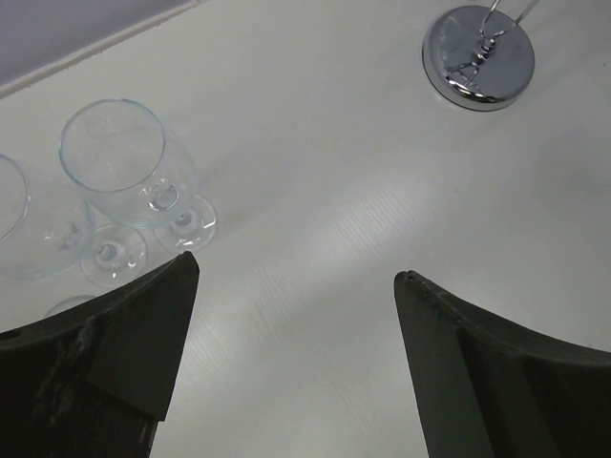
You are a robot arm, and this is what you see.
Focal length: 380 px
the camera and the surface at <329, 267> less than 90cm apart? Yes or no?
Yes.
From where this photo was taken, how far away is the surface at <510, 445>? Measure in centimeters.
About 7.3cm.
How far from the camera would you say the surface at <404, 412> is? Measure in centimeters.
About 39.1cm.
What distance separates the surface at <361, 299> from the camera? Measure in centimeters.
About 41.3cm.
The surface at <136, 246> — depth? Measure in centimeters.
About 40.2cm.
